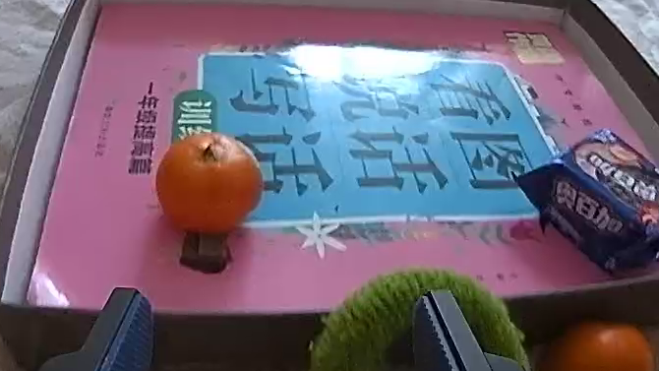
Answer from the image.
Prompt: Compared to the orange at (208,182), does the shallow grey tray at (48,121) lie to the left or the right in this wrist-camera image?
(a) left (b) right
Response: (a) left

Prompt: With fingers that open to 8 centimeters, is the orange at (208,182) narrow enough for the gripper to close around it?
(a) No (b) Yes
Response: (b) Yes

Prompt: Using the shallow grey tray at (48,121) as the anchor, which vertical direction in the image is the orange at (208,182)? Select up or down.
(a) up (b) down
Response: (b) down

